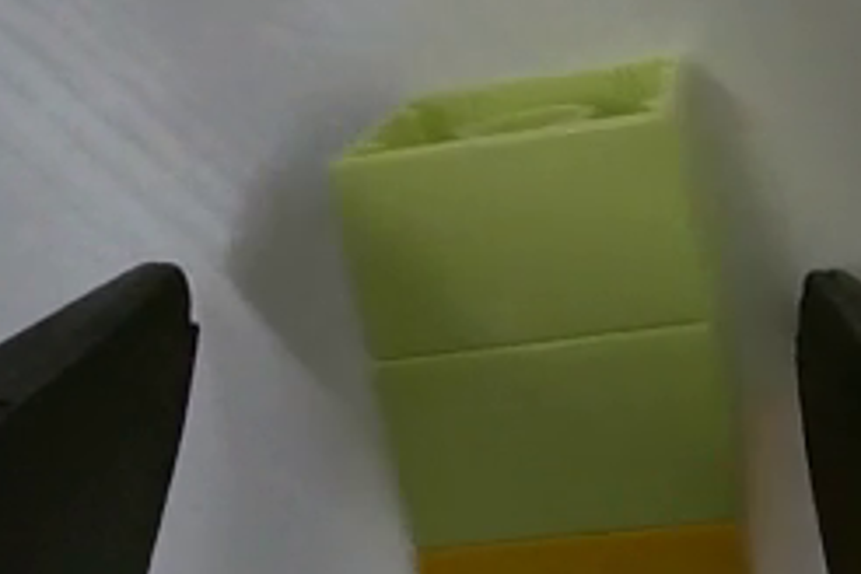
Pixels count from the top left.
Query: Length of the lime green brick at [600, 432]?
Result: 3.1 centimetres
